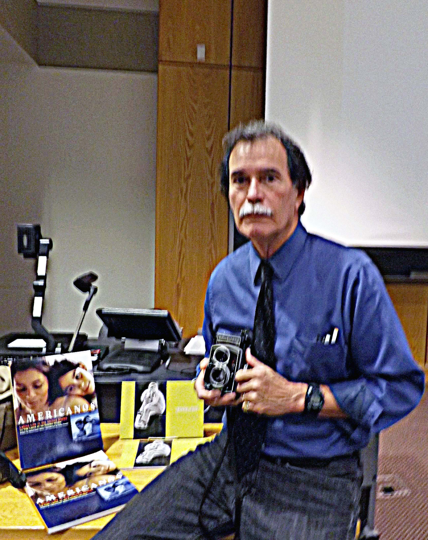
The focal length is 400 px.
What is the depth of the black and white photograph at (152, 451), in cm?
115.4
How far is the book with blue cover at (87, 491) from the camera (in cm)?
100.8
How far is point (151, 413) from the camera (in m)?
1.224
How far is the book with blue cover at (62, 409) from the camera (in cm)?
113.0
